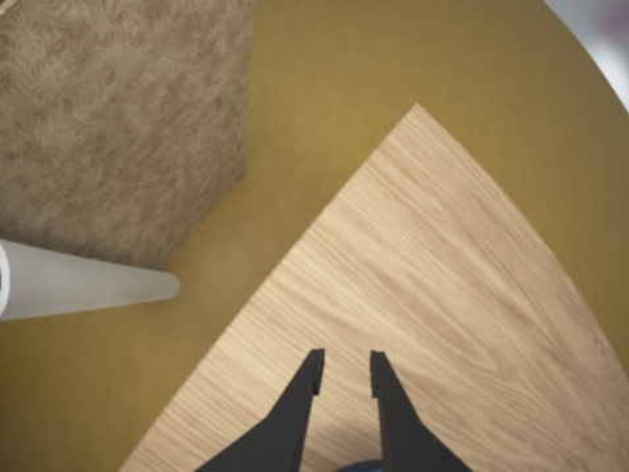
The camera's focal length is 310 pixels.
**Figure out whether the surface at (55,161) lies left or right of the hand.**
left

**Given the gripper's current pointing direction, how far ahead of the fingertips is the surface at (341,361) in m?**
0.127 meters

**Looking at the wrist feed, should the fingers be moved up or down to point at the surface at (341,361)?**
down

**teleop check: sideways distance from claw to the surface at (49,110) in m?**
left by 0.303 meters

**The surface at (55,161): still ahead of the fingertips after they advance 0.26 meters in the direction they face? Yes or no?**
no

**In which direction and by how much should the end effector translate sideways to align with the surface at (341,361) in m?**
left by 0.008 meters

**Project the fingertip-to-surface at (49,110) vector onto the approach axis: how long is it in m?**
0.064 meters

